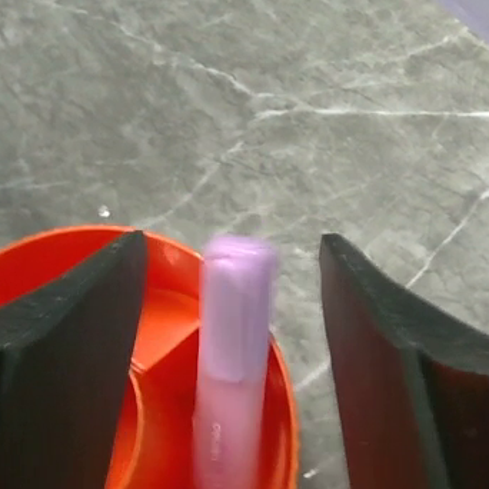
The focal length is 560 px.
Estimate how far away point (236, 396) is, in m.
0.173
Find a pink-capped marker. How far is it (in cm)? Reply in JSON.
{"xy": [233, 298], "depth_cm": 17.2}
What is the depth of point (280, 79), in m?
0.376
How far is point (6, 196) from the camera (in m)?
0.345
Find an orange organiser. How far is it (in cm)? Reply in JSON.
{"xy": [147, 483], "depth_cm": 16.3}
